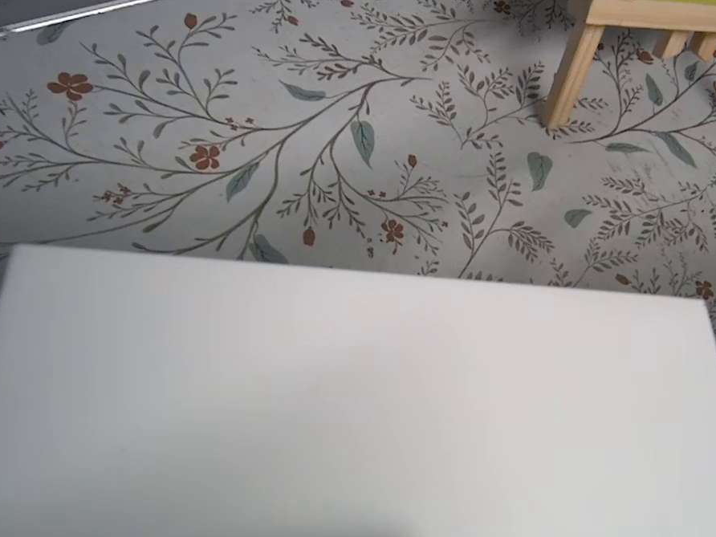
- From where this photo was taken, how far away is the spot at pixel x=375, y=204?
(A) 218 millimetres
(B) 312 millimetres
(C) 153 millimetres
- (B)
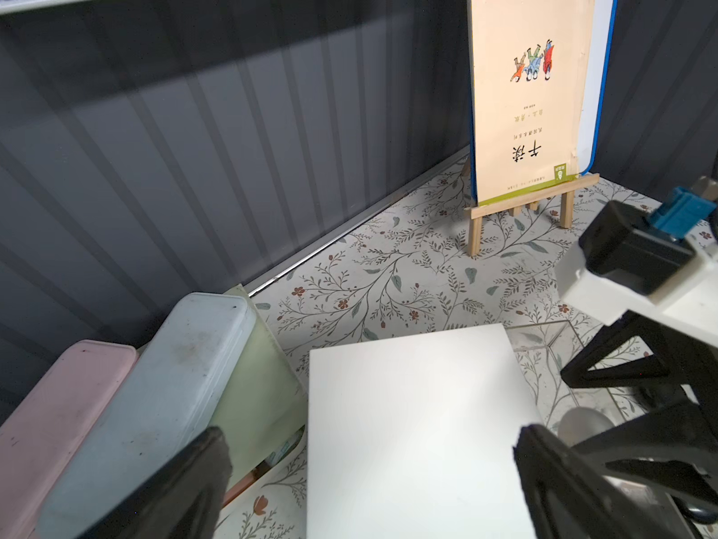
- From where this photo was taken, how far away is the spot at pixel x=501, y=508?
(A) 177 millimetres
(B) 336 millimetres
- (A)
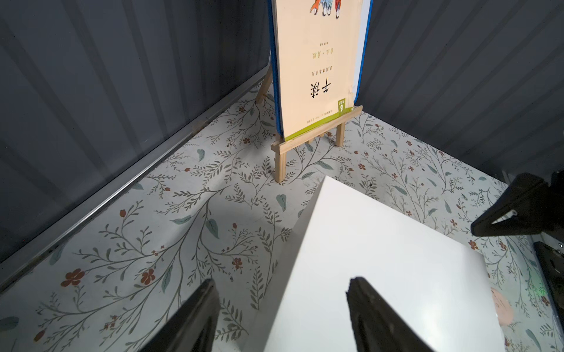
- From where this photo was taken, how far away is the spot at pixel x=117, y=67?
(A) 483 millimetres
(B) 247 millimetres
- (B)
